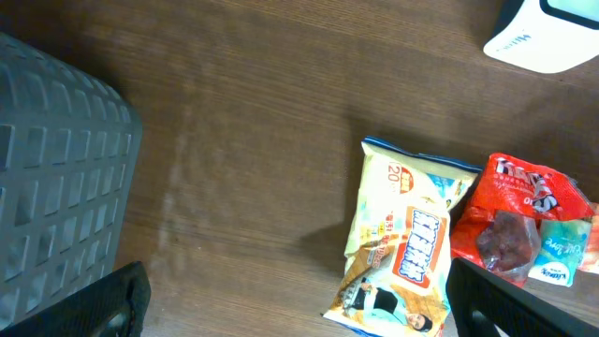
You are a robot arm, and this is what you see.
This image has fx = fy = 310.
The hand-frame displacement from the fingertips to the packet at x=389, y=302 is 93 mm right, 190 mm down and 149 mm forward.
